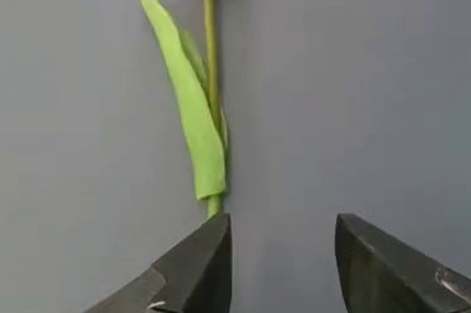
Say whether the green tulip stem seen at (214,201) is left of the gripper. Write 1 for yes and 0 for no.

1

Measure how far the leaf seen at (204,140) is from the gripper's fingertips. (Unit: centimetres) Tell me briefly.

6.5 cm from the fingertips.

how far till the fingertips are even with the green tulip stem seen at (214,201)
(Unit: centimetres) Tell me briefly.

4.7 cm along the approach axis.

